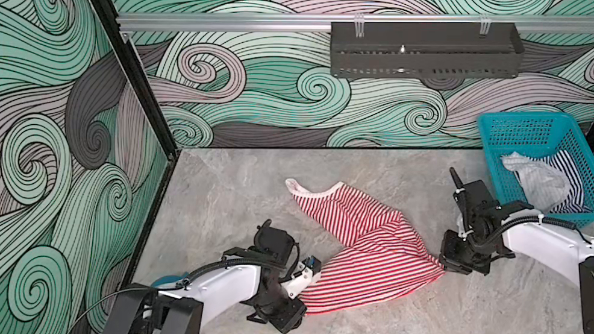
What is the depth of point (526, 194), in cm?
111.8
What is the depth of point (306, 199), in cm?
110.1
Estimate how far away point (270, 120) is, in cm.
122.4
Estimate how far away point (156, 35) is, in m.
1.01
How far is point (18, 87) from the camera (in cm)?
72.5
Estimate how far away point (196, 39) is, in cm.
102.1
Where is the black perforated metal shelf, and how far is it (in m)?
(484, 48), 0.970 m
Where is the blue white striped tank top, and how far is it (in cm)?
(575, 203), 104.6 cm
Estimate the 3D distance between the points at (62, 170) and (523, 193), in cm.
103.1
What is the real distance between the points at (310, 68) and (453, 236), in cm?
53.7
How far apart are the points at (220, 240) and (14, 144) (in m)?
0.45
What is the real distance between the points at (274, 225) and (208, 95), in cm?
38.8
